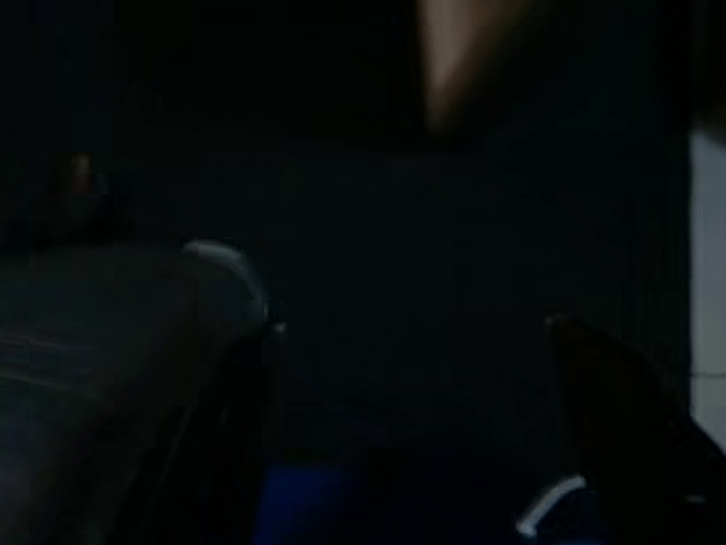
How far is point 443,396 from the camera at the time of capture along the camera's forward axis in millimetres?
660

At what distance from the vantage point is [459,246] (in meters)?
0.666

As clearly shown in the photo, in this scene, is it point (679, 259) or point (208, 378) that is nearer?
point (208, 378)

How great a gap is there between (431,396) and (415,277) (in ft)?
0.483

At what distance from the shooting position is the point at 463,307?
0.665 metres

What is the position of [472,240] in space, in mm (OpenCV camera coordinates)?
(137, -41, 668)

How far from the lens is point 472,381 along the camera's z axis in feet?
2.178

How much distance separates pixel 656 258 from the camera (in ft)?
2.302

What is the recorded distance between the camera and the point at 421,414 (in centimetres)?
65.6

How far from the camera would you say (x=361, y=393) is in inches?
25.60

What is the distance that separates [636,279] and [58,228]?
0.720 metres

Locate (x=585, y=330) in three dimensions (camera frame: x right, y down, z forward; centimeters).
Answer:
(4.4, 1.1, 10.5)

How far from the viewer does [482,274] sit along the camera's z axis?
0.669m

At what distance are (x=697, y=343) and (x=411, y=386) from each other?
38.9 centimetres

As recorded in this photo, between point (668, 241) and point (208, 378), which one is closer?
point (208, 378)

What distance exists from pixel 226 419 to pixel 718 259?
0.807 meters

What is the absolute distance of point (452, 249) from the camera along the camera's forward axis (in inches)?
26.16

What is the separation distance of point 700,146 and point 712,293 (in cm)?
20.3

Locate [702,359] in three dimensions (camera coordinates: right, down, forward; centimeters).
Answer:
(45.0, 11.5, 70.1)
